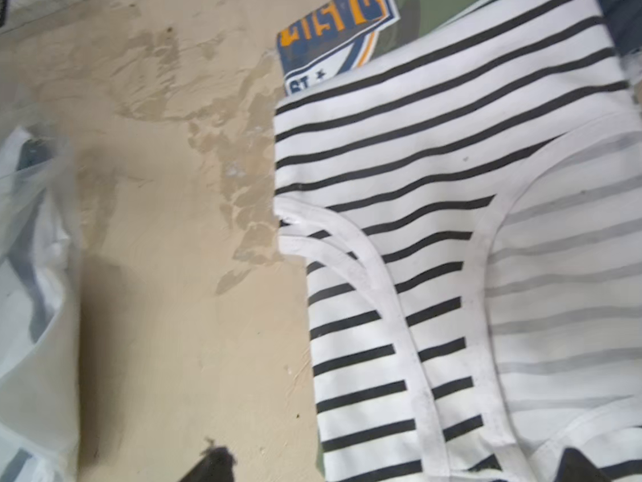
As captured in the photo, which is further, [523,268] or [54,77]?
[54,77]

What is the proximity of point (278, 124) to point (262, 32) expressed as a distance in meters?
0.14

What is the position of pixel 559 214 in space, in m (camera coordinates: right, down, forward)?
(0.122, -0.013, 0.177)

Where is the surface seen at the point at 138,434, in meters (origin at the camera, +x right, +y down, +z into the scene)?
(-0.139, 0.144, 0.333)

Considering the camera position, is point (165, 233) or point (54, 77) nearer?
point (165, 233)

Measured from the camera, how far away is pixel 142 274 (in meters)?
0.38

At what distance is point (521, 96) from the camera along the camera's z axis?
20.1 cm

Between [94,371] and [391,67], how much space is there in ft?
1.12

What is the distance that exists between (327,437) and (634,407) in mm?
147

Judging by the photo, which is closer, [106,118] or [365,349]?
[365,349]

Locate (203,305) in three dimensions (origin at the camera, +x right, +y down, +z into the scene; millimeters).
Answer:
(-90, 49, 332)

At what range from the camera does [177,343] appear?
0.34 meters

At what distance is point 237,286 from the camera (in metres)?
0.32

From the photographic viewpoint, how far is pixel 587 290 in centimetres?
16.1

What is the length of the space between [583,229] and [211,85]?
1.137ft

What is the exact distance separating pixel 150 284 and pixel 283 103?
191mm

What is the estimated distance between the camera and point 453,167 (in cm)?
21.5

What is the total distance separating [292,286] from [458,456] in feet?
0.53

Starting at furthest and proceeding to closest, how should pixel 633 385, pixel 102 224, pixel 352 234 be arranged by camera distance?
pixel 102 224 → pixel 352 234 → pixel 633 385

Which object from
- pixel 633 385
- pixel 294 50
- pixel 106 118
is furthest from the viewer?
pixel 106 118

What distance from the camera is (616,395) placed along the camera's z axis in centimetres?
14.5

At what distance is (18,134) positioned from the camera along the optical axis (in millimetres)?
523

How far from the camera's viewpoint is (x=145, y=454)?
32.4cm
